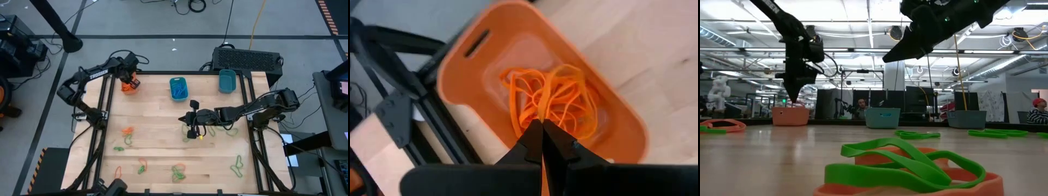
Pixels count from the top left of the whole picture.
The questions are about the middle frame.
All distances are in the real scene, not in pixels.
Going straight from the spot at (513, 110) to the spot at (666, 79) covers 14.3 cm.
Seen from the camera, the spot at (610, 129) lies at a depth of 17.2 cm.
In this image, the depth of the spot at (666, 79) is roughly 15.5 cm.
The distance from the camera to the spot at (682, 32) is 14.7 cm.
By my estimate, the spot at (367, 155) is 26.6 cm from the camera.
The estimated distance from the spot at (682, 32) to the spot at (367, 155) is 41.7 cm.
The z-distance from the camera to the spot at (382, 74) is 17.4 cm.
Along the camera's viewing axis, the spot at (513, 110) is 17.7 cm out.
